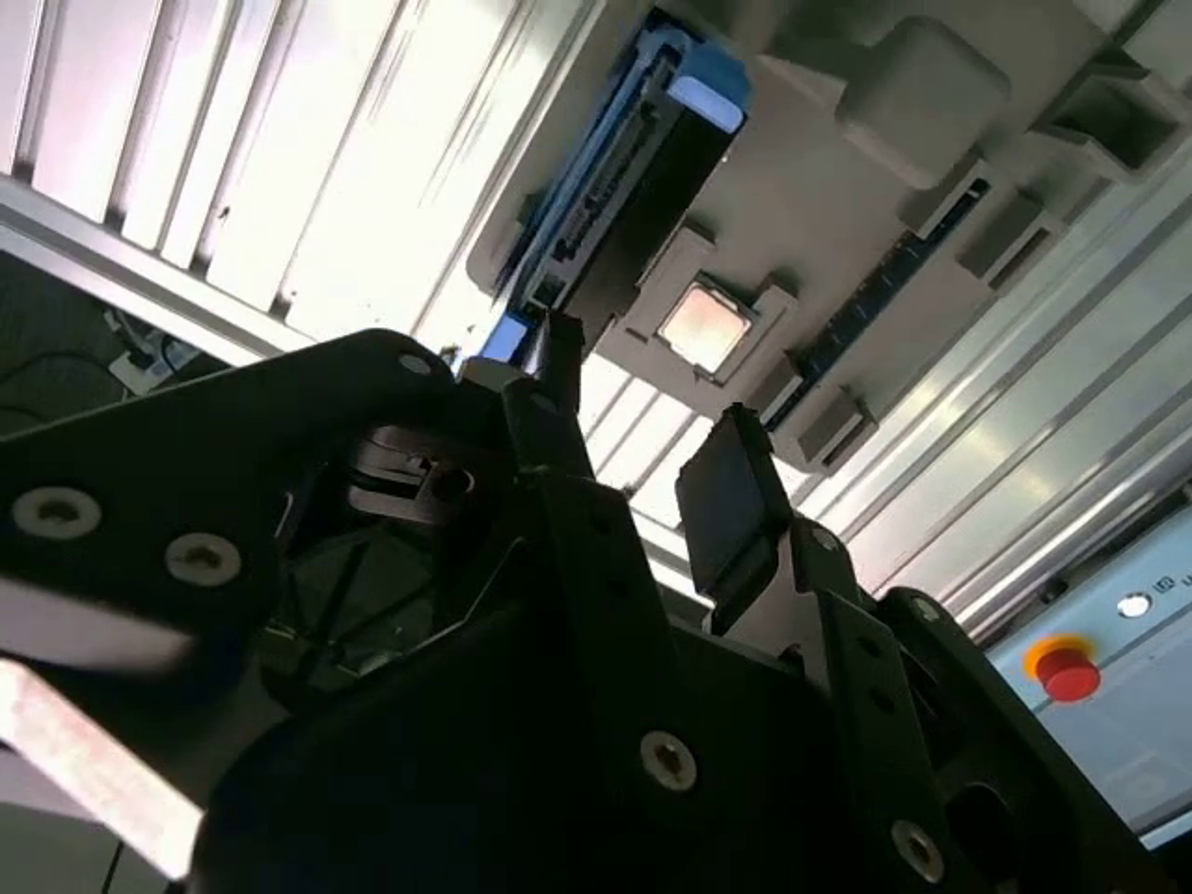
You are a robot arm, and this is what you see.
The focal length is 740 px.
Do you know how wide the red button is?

2.7cm.

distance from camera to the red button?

39.8cm.

